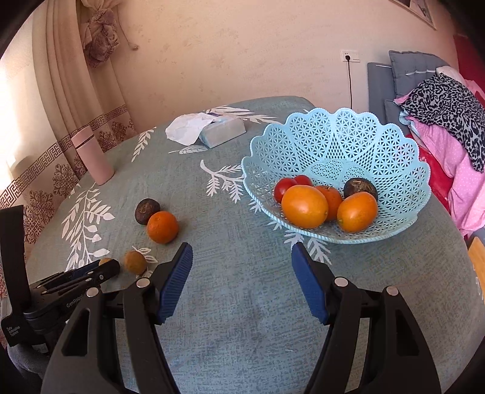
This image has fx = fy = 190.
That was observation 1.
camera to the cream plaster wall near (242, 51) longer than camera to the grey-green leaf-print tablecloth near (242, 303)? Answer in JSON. {"result": true}
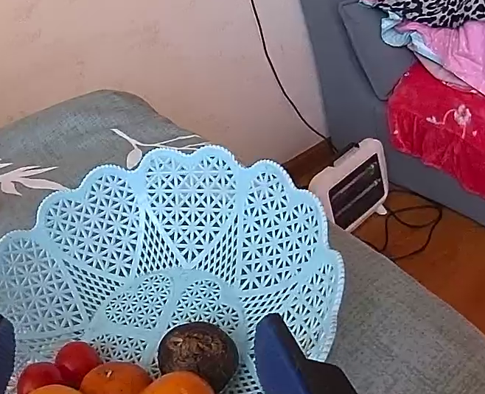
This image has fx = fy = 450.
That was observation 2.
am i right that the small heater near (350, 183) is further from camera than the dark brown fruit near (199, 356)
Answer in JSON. {"result": true}
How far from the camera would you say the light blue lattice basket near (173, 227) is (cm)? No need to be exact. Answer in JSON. {"result_cm": 30}
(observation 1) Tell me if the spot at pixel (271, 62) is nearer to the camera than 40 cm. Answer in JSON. {"result": false}
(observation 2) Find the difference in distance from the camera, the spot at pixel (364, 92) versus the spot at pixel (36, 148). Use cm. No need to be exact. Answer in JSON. {"result_cm": 95}
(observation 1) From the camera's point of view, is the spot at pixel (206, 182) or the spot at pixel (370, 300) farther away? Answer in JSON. {"result": "spot at pixel (206, 182)"}
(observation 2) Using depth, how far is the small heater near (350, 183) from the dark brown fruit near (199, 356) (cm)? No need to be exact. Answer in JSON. {"result_cm": 117}
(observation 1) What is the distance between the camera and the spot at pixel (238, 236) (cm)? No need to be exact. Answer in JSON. {"result_cm": 20}
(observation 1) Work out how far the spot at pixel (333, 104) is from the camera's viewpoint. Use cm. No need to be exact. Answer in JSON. {"result_cm": 109}
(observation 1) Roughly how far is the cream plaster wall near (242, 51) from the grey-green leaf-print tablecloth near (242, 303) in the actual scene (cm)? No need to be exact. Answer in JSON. {"result_cm": 118}
